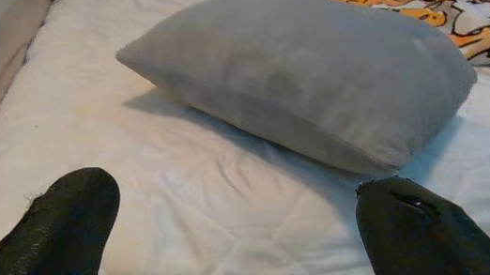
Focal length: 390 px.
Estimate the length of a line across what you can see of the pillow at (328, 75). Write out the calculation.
True size ≈ 35.3 cm
Endpoints: (171, 16), (447, 120)
Size in the image = √((447 - 171)² + (120 - 16)²) = 295 px
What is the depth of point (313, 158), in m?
0.413
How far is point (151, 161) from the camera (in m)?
0.469
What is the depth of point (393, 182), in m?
0.091
